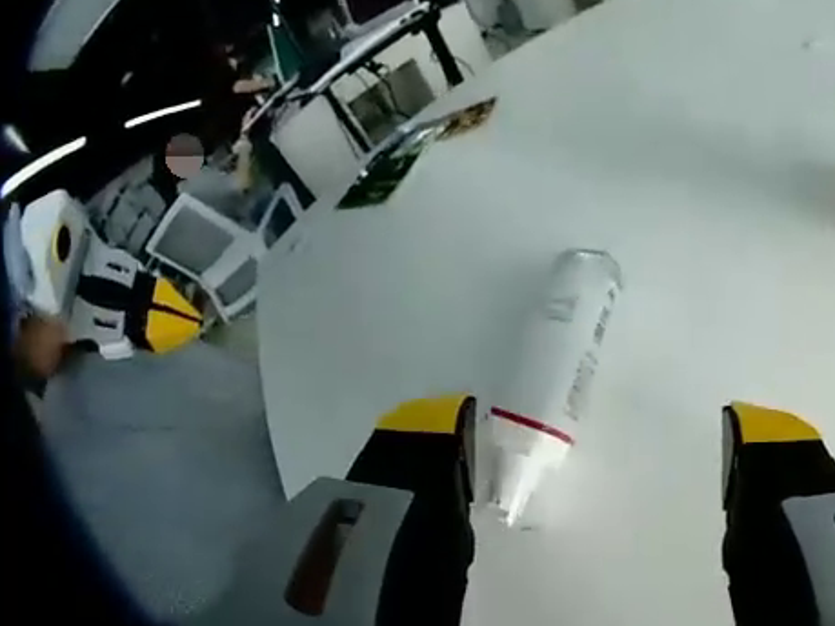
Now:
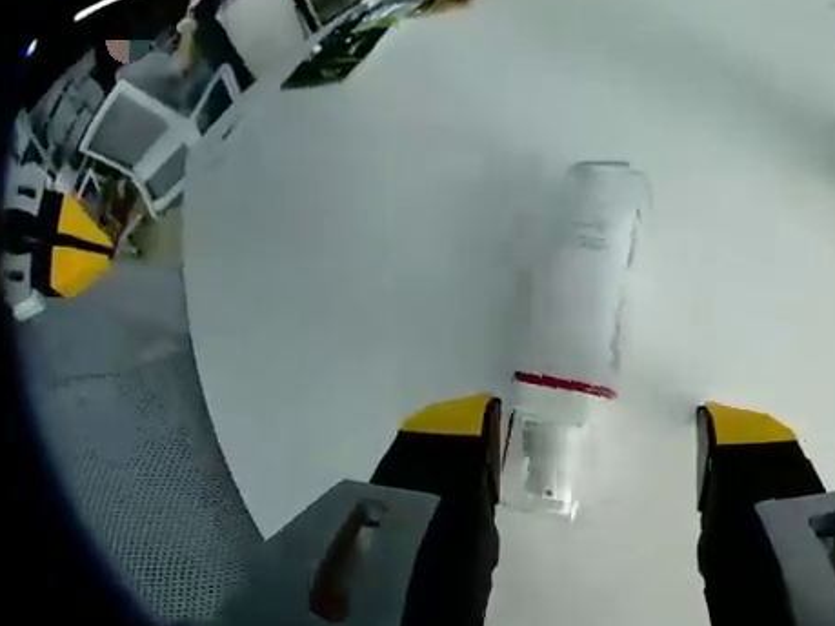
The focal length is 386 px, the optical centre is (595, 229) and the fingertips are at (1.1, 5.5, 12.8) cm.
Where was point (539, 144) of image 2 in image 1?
[544, 239]
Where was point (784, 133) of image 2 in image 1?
[756, 187]
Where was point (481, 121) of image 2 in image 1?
[498, 225]
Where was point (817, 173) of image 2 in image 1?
[788, 215]
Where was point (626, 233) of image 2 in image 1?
[595, 307]
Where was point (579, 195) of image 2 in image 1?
[559, 277]
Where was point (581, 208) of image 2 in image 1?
[558, 288]
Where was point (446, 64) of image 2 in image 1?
[468, 181]
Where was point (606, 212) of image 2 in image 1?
[575, 290]
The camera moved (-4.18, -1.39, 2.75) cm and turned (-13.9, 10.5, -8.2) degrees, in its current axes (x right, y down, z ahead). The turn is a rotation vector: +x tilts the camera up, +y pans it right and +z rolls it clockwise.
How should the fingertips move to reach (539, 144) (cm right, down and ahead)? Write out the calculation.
Same point in image 1: (544, 239)
Lens distortion: small
Without the rotation = (544, 239) rotated by (13.9, -10.5, 8.2) degrees = (473, 129)
Disparity in x = 473 - 539 = -66 px
Pixels from centre = 473 - 595 = -122 px
Depth = (focal length * move right - pixels from centre * move ahead) / disparity = (386 * (-4.18) - (-122) * 2.75) / (-66) = (-1613.48 - (-335.5)) / (-66) = -1277.98 / (-66) = 19.4 cm
Right of the camera = (x - centre x) * depth / focal length = (539 - 595) * 19.4 / 386 = -2.8 cm
Down from the camera = (y - centre y) * depth / focal length = (144 - 229) * 19.4 / 386 = -4.3 cm
Offset = (right, down, depth) - fingertips = (-2.8, -4.3, 19.4) - (1.1, 5.5, 12.8) = (-3.9, -9.8, 6.6) cm
Between the fingers? no
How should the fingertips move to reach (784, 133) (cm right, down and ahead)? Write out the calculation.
Same point in image 1: (756, 187)
Lens distortion: too large to triangulate
Depth: about 18.6 cm
Right of the camera: about 10.2 cm
Down from the camera: about -5.2 cm
Offset = (right, down, depth) - fingertips = (10.2, -5.2, 18.6) - (1.1, 5.5, 12.8) = (9.1, -10.7, 5.8) cm
Between the fingers? no
